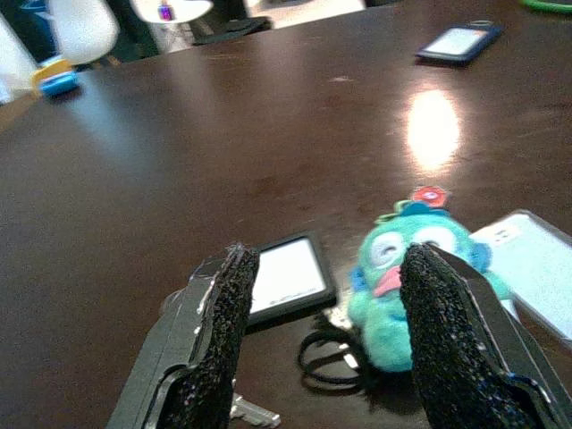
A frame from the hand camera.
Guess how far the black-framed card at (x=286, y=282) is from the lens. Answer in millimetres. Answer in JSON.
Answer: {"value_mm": 246}
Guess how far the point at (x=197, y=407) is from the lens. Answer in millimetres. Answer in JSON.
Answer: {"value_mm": 66}
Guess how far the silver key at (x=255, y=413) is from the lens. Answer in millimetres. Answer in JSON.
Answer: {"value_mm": 194}
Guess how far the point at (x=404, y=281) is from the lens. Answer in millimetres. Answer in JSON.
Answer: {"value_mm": 110}
